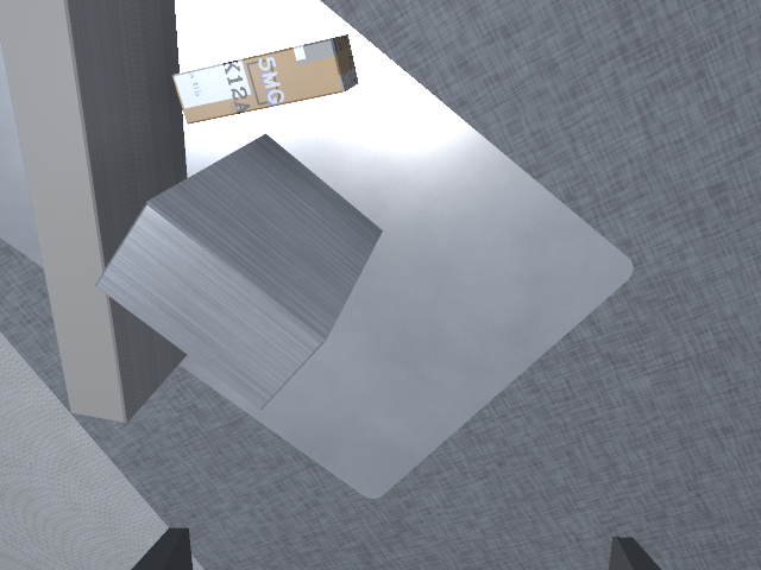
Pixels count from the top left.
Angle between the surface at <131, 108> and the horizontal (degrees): 90
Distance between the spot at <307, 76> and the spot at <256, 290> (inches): 4.0
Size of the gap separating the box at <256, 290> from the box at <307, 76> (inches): 0.5
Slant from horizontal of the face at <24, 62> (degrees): 0
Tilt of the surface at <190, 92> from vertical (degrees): 90
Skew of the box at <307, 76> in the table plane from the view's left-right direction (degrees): 12
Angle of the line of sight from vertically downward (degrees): 27
